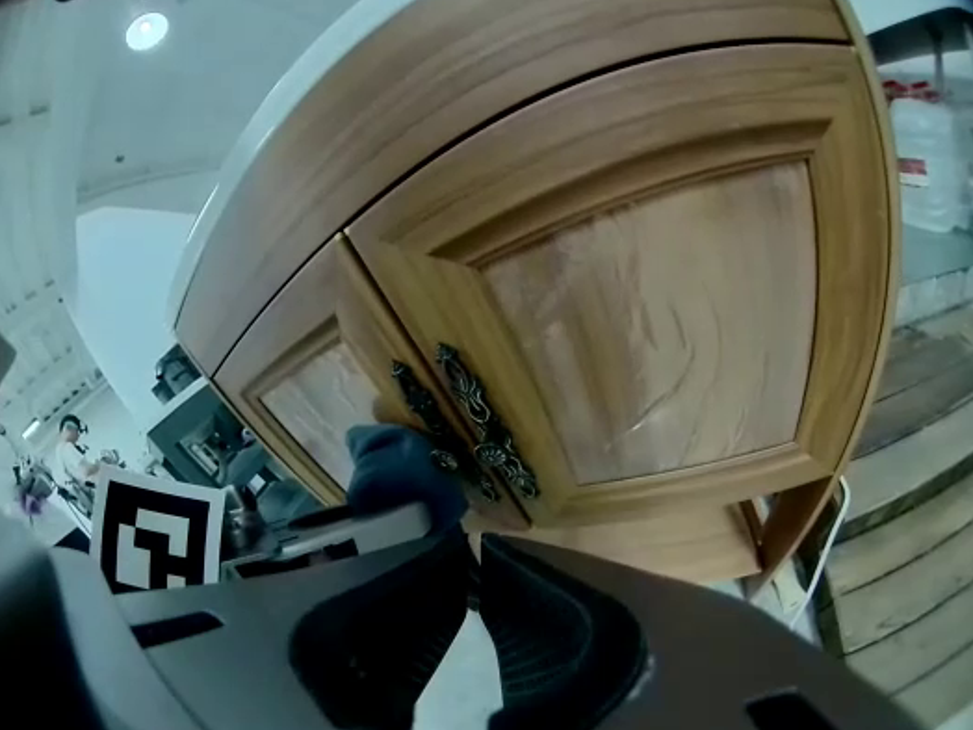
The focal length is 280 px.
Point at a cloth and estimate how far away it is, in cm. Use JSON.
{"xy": [402, 463], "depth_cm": 18.5}
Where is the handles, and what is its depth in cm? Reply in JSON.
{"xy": [476, 417], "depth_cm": 17.6}
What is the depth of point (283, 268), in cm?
14.8
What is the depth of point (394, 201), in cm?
11.2
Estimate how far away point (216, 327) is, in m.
0.199
